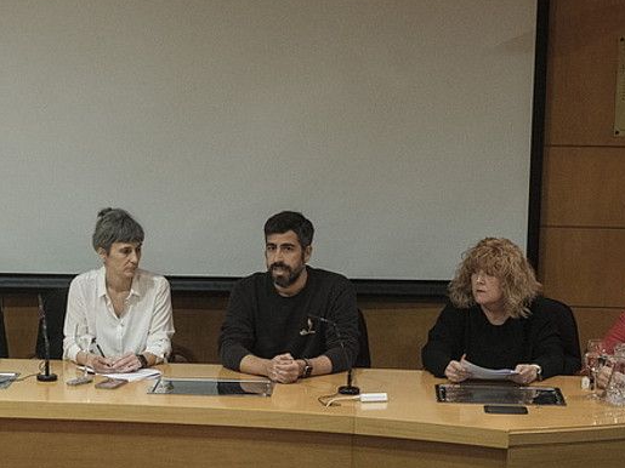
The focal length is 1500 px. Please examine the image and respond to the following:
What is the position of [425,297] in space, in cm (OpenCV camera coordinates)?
(48, 28, 654)

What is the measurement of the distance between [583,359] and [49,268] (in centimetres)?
234

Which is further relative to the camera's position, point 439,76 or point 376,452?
point 439,76

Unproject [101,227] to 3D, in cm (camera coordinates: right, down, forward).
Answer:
(-76, -3, 542)

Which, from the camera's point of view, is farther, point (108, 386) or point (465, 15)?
point (465, 15)

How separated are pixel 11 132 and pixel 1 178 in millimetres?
205

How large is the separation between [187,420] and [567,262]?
2584mm

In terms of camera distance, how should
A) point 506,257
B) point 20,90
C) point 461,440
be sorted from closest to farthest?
point 461,440 < point 506,257 < point 20,90

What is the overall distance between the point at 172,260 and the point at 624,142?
6.49 feet

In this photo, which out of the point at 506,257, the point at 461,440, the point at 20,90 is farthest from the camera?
the point at 20,90

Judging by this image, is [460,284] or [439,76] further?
[439,76]

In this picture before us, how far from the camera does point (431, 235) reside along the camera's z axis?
21.6 ft

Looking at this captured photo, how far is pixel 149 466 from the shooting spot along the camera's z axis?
4610 millimetres

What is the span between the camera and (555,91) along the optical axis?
658 cm

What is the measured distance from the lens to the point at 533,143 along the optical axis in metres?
6.55

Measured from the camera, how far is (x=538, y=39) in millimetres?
6499

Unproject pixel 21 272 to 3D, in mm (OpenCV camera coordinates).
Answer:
(-1285, 165, 6558)

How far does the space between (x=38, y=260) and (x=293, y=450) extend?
2346mm

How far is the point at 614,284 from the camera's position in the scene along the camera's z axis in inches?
262

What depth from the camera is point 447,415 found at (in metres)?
4.53

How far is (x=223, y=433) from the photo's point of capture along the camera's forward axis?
460 cm

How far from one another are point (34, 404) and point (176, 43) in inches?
92.8

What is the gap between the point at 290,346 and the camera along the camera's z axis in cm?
548
